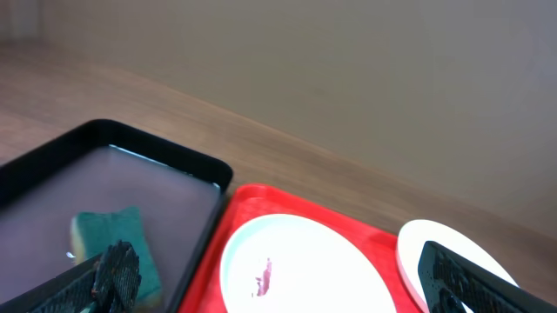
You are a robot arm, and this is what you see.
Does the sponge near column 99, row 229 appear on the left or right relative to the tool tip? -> left
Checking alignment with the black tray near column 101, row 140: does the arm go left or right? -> left
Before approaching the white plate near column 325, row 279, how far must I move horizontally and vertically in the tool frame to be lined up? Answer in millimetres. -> 52 mm right / 187 mm down
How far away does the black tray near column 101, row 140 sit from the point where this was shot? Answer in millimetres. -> 352 mm
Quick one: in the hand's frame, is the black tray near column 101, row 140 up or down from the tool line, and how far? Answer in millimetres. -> 64 mm down
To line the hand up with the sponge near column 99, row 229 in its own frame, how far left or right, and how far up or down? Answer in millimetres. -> 148 mm left / 84 mm down
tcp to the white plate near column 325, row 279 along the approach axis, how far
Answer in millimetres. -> 149 mm
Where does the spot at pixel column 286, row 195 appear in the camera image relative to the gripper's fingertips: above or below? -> above
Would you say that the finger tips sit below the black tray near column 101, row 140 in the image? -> yes
